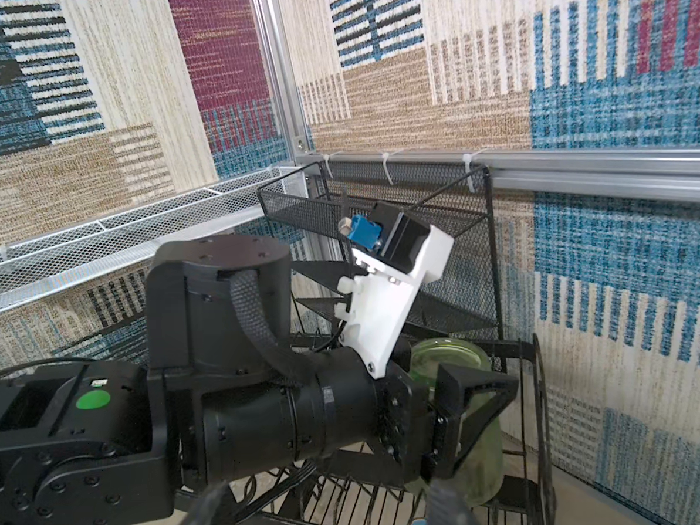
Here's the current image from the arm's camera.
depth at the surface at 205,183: 26.0 inches
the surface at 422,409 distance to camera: 9.1 inches
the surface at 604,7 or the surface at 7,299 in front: the surface at 604,7
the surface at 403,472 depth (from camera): 9.3 inches
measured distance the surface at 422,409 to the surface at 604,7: 13.4 inches
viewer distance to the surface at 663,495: 17.9 inches
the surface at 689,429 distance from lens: 16.4 inches
